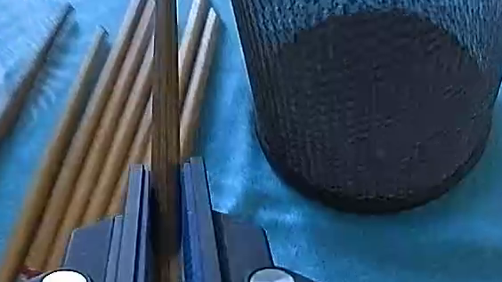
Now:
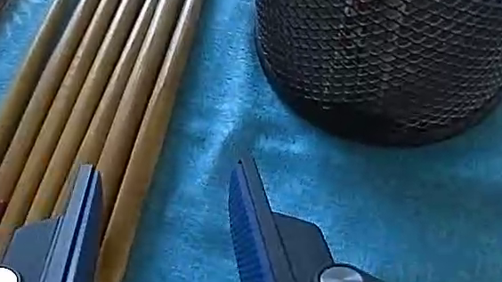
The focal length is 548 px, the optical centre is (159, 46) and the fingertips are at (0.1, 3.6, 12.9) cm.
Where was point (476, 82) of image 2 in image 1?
[451, 149]
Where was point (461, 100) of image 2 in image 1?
[437, 167]
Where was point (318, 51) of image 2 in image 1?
[307, 129]
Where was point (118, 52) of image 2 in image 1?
[134, 132]
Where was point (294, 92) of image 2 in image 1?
[286, 167]
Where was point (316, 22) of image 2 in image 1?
[304, 105]
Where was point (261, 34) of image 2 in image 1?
[256, 115]
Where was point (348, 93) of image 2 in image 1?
[335, 166]
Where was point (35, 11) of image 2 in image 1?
[58, 95]
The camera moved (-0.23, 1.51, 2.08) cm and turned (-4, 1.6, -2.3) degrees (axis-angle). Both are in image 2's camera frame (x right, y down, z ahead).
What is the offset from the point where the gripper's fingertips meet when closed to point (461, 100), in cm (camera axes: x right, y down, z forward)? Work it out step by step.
Match in image 1: (437, 167)
Lens distortion: large, but it has little effect on this depth
Corrected for the turn = (437, 167) rotated by (4, -1.6, 2.3) degrees = (410, 136)
Shift in x = 410 − 461 = -51 px
Pixels from centre = 410 − 159 = 251 px
Depth = (focal length × move right − pixels from centre × move ahead) ÷ shift = (548 × (-0.23) − 251 × 2.08) ÷ (-51) = (-126.04 − 522.08) ÷ (-51) = -648.12 ÷ (-51) = 12.7 cm
Right of the camera ≈ 7.9 cm
Down from the camera ≈ 1.4 cm
Offset = (right, down, depth) − fingertips = (7.9, 1.4, 12.7) − (0.1, 3.6, 12.9) = (7.8, -2.2, -0.2) cm
Between the fingers? no
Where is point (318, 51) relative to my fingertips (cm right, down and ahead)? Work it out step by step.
Match in image 1: (307, 129)
Lens distortion: too large to triangulate
Depth ≈ 12.4 cm
Right of the camera = (x − centre x) × depth ÷ focal length = (318 − 159) × 12.4 ÷ 548 = 3.6 cm
Down from the camera = (y − centre y) × depth ÷ focal length = (51 − 46) × 12.4 ÷ 548 = 0.1 cm
Offset = (right, down, depth) − fingertips = (3.6, 0.1, 12.4) − (0.1, 3.6, 12.9) = (3.5, -3.5, -0.5) cm
Between the fingers? no
